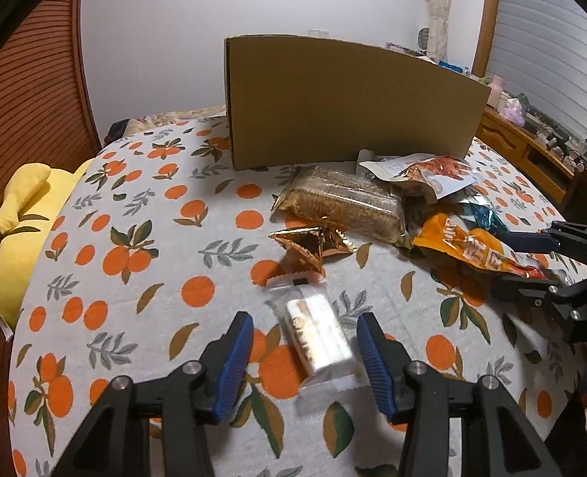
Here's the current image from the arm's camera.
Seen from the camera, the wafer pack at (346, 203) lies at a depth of 169 millimetres.
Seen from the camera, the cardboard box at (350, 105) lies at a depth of 204 millimetres.
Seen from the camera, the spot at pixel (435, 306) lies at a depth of 136 millimetres.
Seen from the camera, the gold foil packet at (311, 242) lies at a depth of 147 millimetres.
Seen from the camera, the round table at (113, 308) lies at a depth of 124 millimetres.
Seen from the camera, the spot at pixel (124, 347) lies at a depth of 109 millimetres.
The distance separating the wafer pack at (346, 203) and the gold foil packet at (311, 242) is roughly 43 millimetres.
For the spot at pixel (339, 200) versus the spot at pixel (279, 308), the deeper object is the spot at pixel (339, 200).
